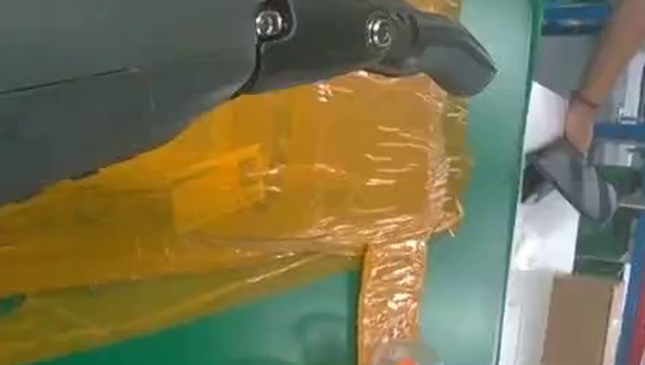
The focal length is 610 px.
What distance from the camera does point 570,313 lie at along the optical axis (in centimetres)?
108.8

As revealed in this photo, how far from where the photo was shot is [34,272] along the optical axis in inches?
10.39

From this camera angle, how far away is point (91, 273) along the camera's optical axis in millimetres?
287

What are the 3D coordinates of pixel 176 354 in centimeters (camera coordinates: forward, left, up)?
(33.9, 8.2, -9.7)

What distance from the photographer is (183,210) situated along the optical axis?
0.33m

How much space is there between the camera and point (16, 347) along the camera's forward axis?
26.1 centimetres

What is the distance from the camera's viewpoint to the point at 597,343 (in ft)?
3.49

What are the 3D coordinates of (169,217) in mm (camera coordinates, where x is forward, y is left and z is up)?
(321, 80, -19)

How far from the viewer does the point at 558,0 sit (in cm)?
223.2

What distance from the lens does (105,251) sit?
292 millimetres

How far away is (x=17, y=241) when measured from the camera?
25.6cm
